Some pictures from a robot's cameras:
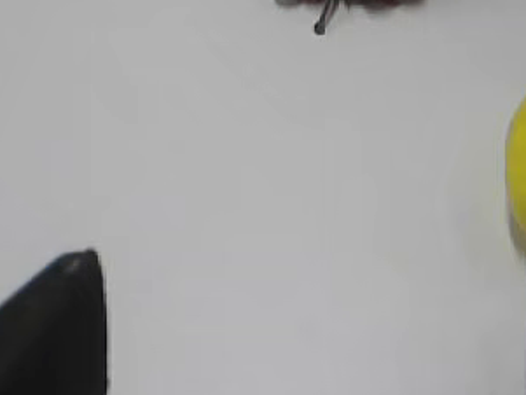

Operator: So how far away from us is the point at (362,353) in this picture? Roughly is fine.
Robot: Roughly 0.36 m.
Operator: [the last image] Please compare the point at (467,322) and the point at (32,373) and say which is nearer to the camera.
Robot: The point at (32,373).
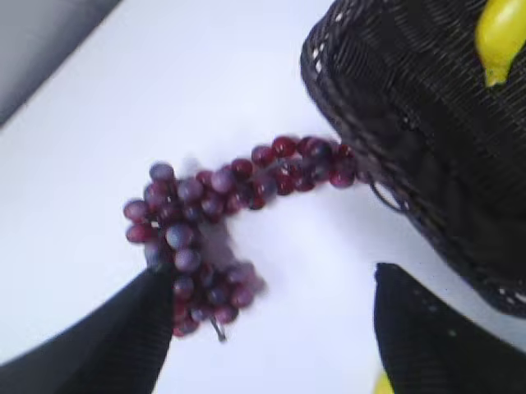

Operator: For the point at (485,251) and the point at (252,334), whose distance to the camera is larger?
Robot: The point at (252,334).
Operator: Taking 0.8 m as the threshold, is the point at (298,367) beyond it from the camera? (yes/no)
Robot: No.
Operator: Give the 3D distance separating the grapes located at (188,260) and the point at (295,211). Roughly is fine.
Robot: Roughly 0.09 m.
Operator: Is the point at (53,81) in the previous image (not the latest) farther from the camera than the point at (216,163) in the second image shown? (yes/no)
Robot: Yes.
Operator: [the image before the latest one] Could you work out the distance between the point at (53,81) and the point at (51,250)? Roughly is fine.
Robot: Roughly 0.10 m.
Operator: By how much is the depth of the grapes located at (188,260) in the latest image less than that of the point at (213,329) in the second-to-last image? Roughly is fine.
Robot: 0.08 m.
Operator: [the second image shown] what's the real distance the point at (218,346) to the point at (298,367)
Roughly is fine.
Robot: Roughly 0.07 m.
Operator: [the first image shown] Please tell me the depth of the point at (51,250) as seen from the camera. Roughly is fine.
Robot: Roughly 0.39 m.
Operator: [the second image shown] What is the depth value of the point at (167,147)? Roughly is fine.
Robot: Roughly 0.34 m.
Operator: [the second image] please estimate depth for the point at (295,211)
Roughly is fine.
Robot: Roughly 0.31 m.
